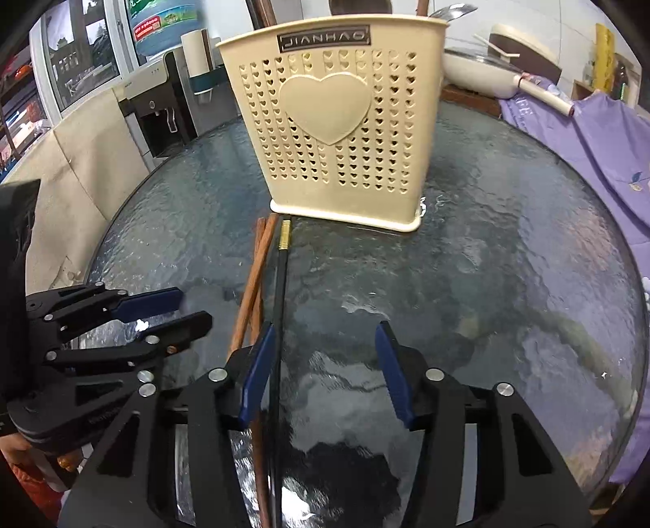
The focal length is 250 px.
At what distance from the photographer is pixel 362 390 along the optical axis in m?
0.125

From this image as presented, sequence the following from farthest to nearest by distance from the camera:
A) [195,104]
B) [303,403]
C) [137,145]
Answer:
1. [137,145]
2. [195,104]
3. [303,403]

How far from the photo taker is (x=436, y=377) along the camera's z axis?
0.232ft

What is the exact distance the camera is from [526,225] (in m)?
0.185

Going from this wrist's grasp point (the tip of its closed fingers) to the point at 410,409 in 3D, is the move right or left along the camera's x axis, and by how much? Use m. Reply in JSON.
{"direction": "right", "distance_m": 0.024}

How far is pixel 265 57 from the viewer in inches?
4.30

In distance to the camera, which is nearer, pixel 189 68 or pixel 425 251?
pixel 425 251

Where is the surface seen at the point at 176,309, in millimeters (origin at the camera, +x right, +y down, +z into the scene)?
(-112, 36, 162)

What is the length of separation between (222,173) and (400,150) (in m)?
0.241

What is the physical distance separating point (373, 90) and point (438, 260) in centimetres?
12.5

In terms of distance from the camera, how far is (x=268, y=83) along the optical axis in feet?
0.409

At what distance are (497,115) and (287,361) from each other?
0.778m

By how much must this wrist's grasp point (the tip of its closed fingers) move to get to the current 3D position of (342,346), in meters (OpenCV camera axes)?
(0.010, 0.014, 0.013)

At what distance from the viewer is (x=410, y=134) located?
5.12 inches

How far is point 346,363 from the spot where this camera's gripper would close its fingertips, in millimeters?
26

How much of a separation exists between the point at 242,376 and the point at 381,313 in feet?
0.328

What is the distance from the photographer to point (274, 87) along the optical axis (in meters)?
0.126

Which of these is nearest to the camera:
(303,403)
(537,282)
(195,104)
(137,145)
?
(303,403)

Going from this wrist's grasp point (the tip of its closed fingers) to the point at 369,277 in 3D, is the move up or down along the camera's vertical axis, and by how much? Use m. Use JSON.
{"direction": "up", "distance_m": 0.026}

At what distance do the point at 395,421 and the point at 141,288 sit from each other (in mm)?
230

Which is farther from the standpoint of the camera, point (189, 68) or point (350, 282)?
point (189, 68)

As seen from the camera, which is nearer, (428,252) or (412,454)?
(412,454)

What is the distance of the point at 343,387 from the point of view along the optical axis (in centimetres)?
12.7

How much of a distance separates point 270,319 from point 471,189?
231 millimetres

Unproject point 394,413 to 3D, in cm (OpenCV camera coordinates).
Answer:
(3.8, 8.2, 11.4)

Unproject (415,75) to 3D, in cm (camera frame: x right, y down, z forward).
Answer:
(4.8, -9.8, 9.8)

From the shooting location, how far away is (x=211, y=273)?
0.618ft
